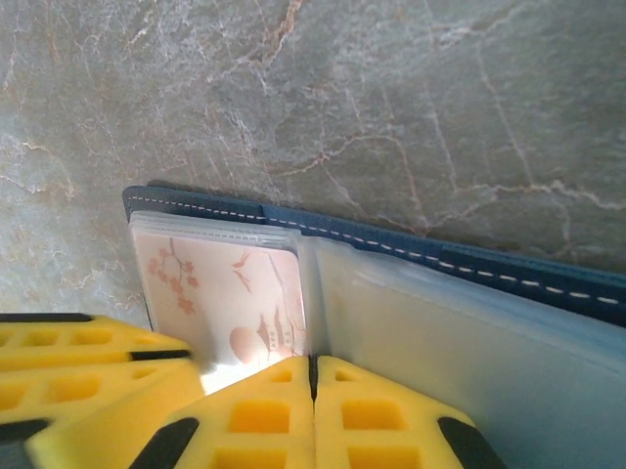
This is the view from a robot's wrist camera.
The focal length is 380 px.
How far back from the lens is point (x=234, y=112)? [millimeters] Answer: around 87 mm
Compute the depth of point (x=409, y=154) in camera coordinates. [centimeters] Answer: around 6.6 cm
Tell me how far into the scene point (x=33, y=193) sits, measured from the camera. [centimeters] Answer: around 18.4 cm
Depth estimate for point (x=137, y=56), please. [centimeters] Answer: around 10.1 cm
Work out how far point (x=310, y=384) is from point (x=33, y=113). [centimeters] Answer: around 15.6 cm
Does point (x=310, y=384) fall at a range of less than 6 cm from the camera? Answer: no
